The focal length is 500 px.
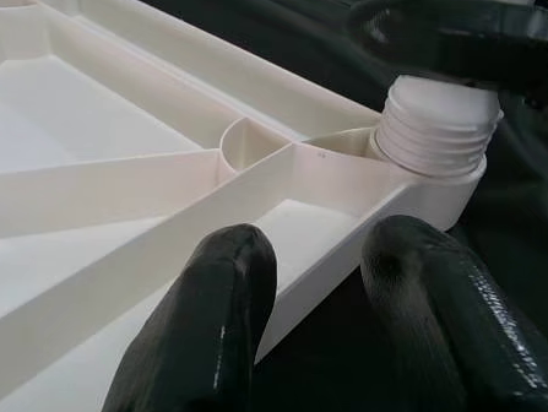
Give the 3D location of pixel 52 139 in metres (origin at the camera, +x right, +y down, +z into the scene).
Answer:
(-0.110, -0.033, 0.248)

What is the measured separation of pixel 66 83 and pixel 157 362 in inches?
11.02

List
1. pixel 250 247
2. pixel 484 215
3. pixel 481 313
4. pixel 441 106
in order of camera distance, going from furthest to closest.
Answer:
pixel 484 215 → pixel 441 106 → pixel 250 247 → pixel 481 313

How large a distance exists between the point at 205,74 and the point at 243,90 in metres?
0.03

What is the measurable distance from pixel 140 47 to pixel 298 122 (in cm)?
13.6

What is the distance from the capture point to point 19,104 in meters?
0.28

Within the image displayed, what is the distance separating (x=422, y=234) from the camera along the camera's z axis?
84 mm

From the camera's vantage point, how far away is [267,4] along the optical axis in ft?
1.54

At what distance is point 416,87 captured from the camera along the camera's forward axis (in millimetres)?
188

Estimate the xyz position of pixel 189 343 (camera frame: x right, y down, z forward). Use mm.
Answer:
(-10, 17, 61)

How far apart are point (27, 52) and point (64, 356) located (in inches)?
9.55

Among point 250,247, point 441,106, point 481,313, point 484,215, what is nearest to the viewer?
point 481,313

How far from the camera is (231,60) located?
27.9 centimetres

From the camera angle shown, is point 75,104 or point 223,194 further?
point 75,104

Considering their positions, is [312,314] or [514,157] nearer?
[312,314]

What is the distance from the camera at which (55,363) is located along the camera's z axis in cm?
15.1

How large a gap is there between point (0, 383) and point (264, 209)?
11.3 centimetres

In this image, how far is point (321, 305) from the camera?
0.19m

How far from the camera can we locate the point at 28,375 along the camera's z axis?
0.478 ft

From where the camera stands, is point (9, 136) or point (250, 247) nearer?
point (250, 247)

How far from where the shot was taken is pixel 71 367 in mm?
150

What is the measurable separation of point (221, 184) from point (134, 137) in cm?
7.9

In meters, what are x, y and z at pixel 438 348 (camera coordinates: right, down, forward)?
(0.021, 0.019, 0.065)
